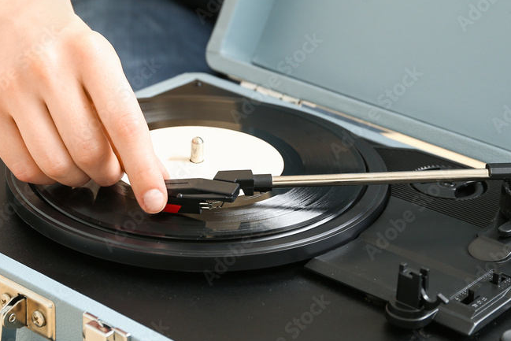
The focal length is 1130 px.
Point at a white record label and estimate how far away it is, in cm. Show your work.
Position in the image: (215, 152)
Opposite edges: (155, 147), (283, 158)
Span in pixels = sqrt((283 - 155)^2 + (158 - 147)^2) = 128 px
Real span: about 8.0 cm
Distance = focal length * real span / span in pixels = 1130 * 8.0 / 128 = 70.6 cm
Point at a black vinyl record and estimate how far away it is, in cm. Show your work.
Position in the image: (224, 224)
Opposite edges: (26, 221), (382, 168)
Span in pixels = sqrt((382 - 26)^2 + (221 - 168)^2) = 360 px
Real span: about 20.3 cm
Distance = focal length * real span / span in pixels = 1130 * 20.3 / 360 = 63.7 cm
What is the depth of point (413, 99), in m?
0.792
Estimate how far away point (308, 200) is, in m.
0.656
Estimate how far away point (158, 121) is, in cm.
74.1
